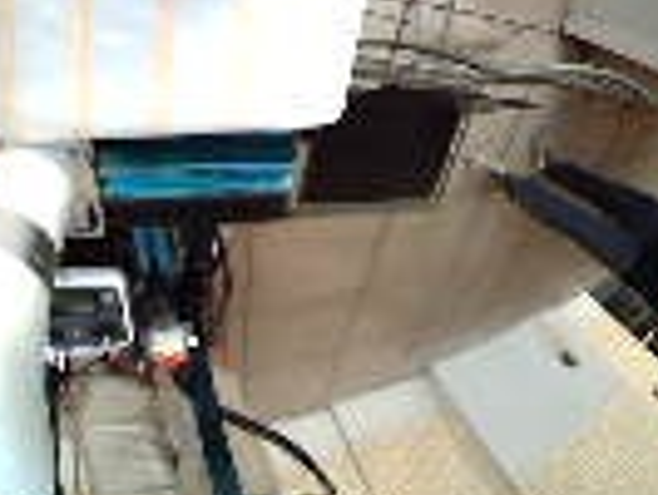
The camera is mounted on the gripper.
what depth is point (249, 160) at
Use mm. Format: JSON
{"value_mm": 416}
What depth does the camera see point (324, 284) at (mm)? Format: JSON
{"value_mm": 1770}
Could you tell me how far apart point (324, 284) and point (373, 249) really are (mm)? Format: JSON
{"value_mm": 272}
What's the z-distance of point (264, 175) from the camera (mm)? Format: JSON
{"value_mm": 434}
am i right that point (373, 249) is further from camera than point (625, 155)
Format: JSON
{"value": false}
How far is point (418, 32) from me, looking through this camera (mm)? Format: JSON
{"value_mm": 1036}
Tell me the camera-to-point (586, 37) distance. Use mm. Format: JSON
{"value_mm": 1135}
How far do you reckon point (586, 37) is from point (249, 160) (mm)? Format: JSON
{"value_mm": 1522}
